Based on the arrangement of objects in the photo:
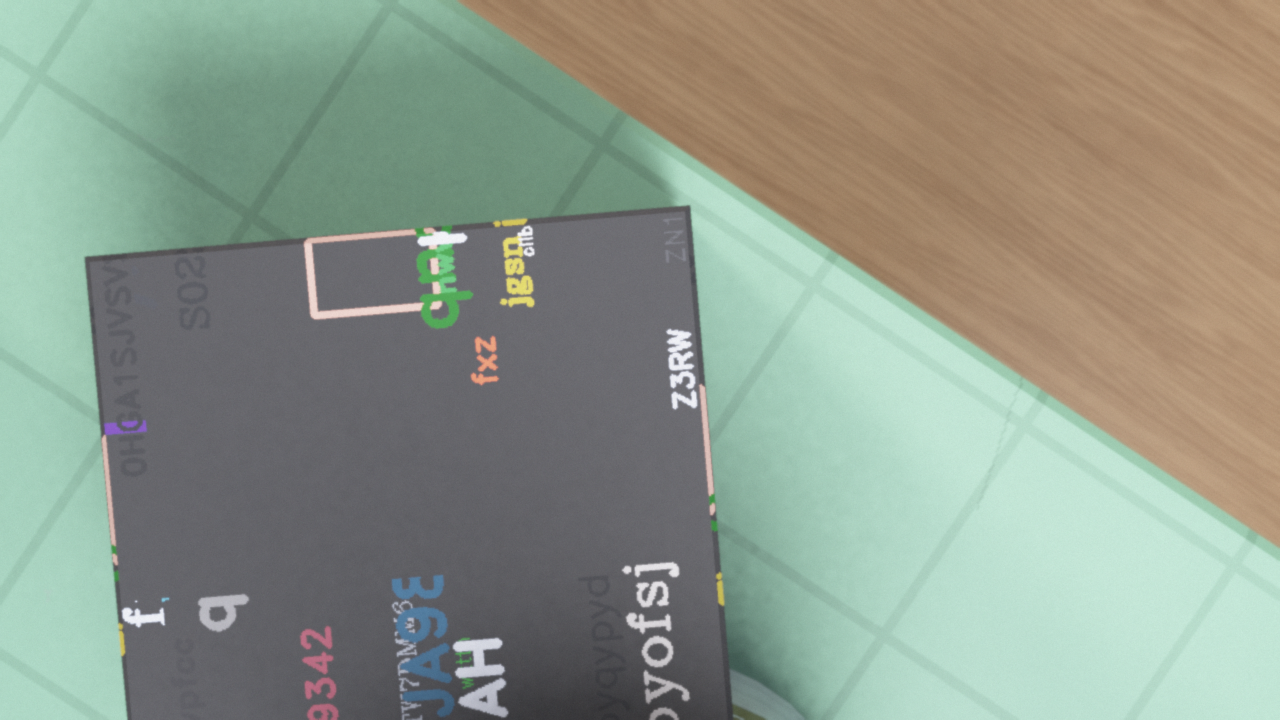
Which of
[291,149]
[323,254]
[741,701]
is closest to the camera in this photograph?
[323,254]

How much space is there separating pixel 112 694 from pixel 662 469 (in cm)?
15.9

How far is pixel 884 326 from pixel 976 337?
0.934m

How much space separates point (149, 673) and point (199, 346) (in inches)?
1.72

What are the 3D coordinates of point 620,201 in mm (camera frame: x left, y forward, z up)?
(3, 488, 27)

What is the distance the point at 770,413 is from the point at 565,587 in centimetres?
12.3

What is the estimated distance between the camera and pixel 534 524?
37.2cm

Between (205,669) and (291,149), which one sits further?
(291,149)

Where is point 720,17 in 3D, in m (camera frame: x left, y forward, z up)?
(-0.040, 1.408, 0.170)

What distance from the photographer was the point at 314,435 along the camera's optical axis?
371mm

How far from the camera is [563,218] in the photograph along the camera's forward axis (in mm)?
371

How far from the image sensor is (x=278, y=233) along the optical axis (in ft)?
1.602

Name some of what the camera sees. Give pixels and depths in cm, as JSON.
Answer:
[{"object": "box", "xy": [414, 474], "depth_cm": 37.1}]

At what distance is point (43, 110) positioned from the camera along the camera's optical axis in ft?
1.600

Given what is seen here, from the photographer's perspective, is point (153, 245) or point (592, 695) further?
point (153, 245)

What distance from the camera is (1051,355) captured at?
4.640 ft

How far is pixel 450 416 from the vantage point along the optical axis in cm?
37.1

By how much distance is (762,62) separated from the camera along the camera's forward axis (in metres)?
1.409
